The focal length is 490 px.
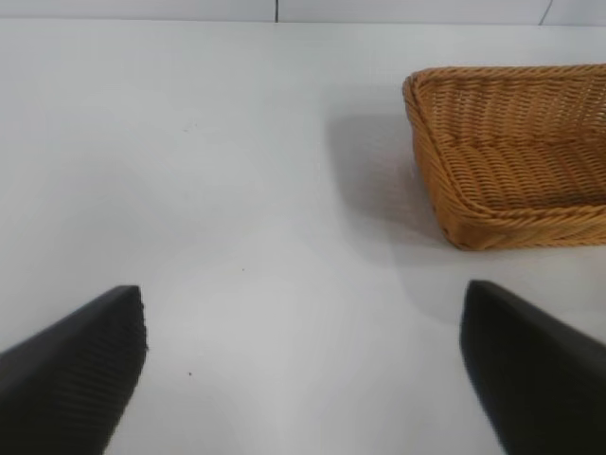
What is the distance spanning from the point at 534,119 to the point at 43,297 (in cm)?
50.3

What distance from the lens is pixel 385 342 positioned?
38.9 centimetres

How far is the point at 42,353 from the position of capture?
0.085 metres

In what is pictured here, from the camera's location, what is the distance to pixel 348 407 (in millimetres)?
355

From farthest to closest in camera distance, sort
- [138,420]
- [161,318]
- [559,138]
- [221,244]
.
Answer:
1. [559,138]
2. [221,244]
3. [161,318]
4. [138,420]

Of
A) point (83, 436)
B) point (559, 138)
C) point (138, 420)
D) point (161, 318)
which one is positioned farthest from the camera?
point (559, 138)

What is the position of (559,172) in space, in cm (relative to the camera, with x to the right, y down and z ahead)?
(25.8, -4.3, 50.8)

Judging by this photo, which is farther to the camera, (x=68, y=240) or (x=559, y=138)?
(x=559, y=138)

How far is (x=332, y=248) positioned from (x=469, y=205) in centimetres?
12.5

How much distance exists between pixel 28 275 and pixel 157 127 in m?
0.200

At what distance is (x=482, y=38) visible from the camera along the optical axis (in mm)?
691

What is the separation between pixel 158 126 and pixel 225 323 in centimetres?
24.7

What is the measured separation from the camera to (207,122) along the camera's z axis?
536 mm

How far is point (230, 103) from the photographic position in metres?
0.559

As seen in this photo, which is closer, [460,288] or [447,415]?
[447,415]

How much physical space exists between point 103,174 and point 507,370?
0.450 meters

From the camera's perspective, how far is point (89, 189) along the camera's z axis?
0.464 metres

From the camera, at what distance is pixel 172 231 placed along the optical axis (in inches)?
17.30

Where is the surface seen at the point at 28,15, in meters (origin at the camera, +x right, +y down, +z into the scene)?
(-0.359, -0.255, 0.634)

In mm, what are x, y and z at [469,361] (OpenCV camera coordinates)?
(39, 36, 120)

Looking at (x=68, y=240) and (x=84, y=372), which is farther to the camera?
(x=68, y=240)

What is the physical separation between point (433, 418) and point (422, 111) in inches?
10.19

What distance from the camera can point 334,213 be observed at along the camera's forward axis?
46.8cm
